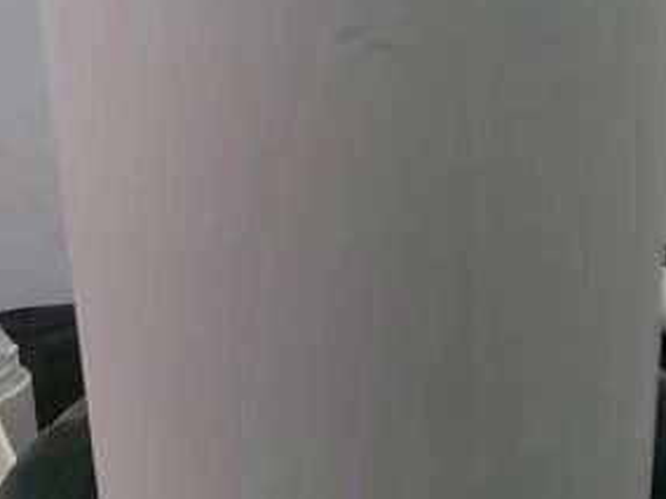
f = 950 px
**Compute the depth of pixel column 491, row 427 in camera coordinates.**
55 mm

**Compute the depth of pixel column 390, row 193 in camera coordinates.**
55 mm

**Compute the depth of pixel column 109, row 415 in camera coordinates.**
60 mm

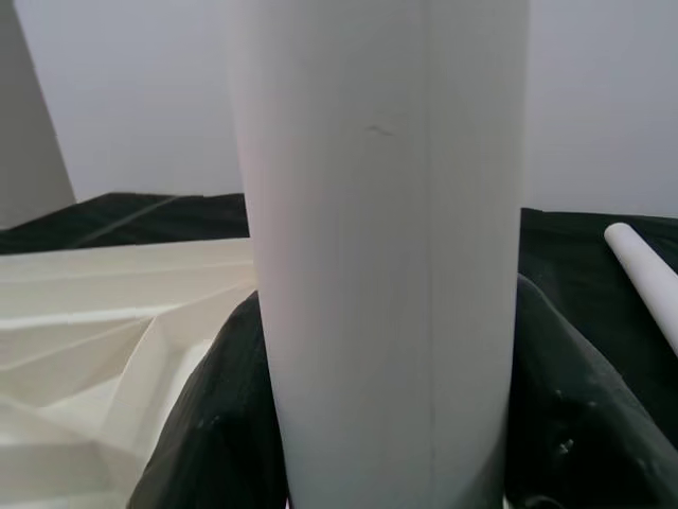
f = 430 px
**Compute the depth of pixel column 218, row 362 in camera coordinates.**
63 mm

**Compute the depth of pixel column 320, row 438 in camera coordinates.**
59 mm

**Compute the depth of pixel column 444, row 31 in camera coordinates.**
55 mm

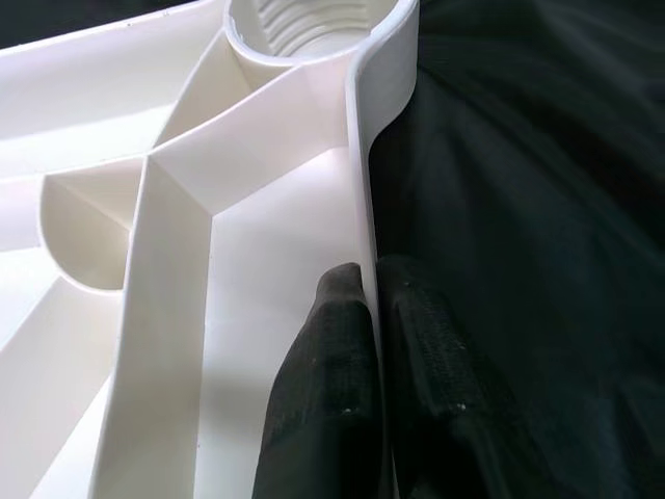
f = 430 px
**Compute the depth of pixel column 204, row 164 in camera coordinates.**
139 mm

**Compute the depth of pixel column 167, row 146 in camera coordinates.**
131 mm

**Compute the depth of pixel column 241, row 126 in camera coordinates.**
130 mm

